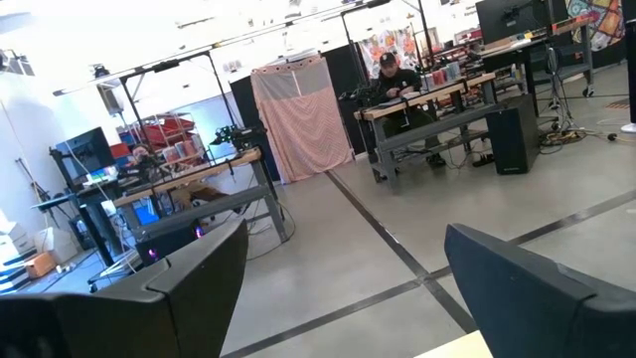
What's the camera depth reading for the surface at [288, 143]?
503 cm
Quick one: the surface at [44, 15] or the surface at [573, 28], which is farther out from the camera?
The surface at [573, 28]
What's the depth to the surface at [230, 305]?
9 cm
Please tell me the depth of the surface at [539, 308] as seen from the camera.
7 cm
How far off is the surface at [214, 259] from whoever took this picture?
8 cm
Where along the depth axis is the surface at [450, 192], counting from the camera?
285 cm
